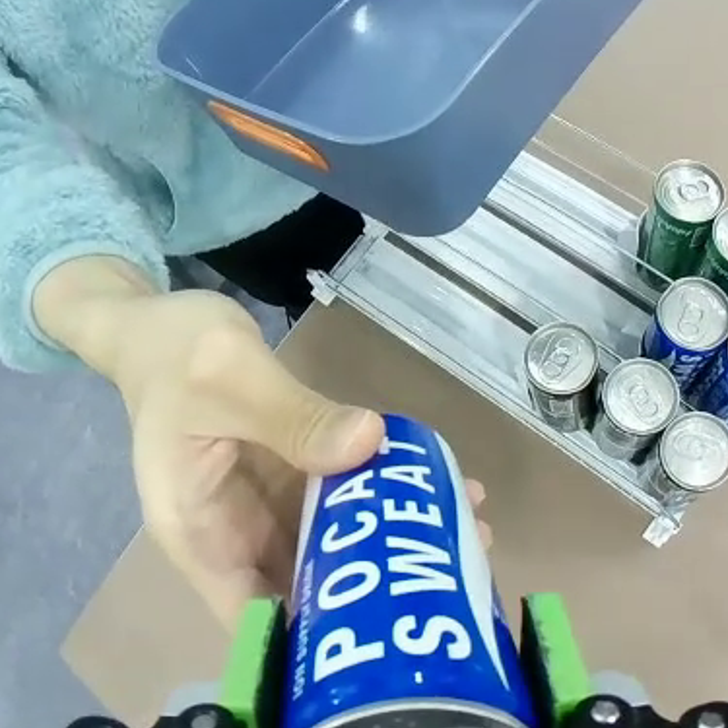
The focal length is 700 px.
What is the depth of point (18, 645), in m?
1.543
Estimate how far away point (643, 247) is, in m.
0.529
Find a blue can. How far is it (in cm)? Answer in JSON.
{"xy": [389, 571], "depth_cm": 13.4}
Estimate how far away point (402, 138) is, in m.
0.280
